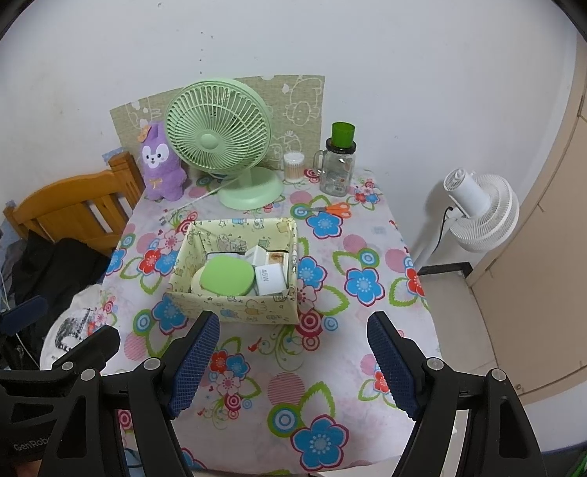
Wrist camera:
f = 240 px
Input: Estimate the real-world distance between the spot at pixel column 428, row 315 and the spot at pixel column 441, row 325. [meters] No need to be exact. Tell me briefly.
Output: About 0.96 m, straight-line.
Input: Is the spot at pixel column 455, row 184 set back farther from the camera than the spot at pixel column 428, row 315?
Output: yes
Input: Depth of the spot at pixel column 309, row 113 from the viewer, in meters? No need to be exact. Answer in a sentence.
Output: The camera is 0.58 m from the spot at pixel column 309, row 113.
Input: Does the camera see the spot at pixel column 311, row 138 from a shorter distance than the spot at pixel column 415, row 250?
Output: yes
Input: Please identify which of the spot at pixel column 441, row 325 and the spot at pixel column 454, row 131 is nearest the camera. Tell me briefly.
Output: Should be the spot at pixel column 454, row 131.
Input: How far is the spot at pixel column 454, row 131 from the spot at pixel column 415, row 250, in meters? No need to be exact. Tell me briefly.
Output: Estimated: 0.62 m.
